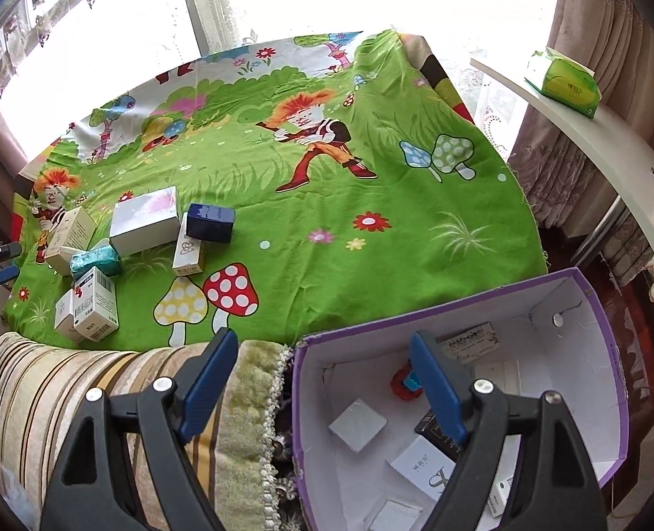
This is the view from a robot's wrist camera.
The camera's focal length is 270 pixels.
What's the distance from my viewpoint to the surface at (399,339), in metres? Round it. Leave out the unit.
0.24
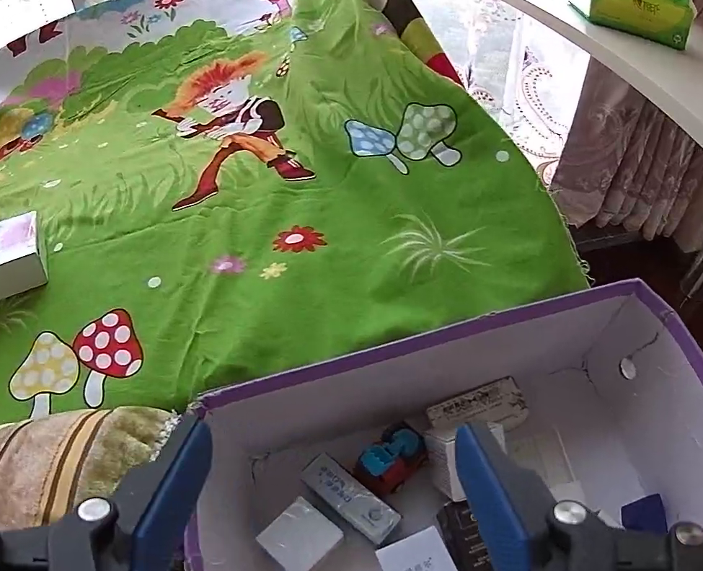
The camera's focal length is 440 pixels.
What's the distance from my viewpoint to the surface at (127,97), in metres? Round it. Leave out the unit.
0.48
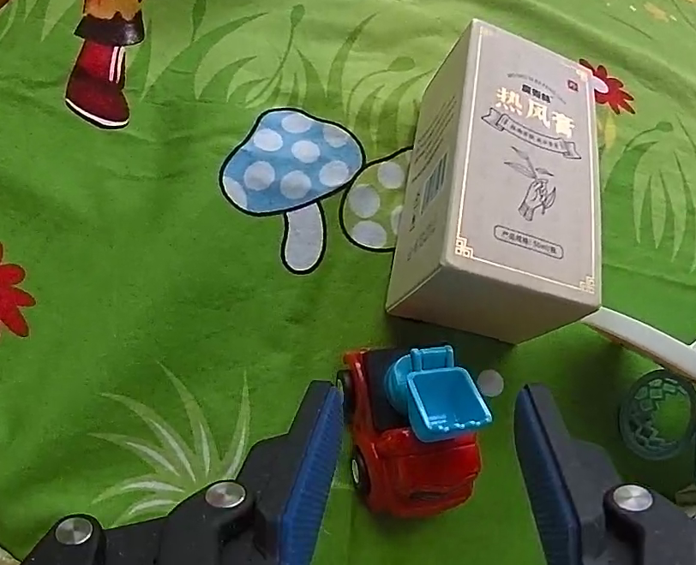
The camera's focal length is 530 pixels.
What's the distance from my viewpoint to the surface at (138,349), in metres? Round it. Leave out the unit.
0.15
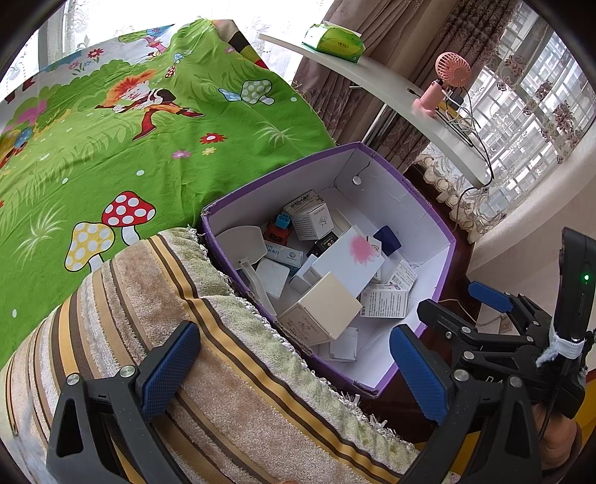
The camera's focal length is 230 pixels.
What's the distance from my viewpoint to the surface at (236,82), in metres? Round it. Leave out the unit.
0.31
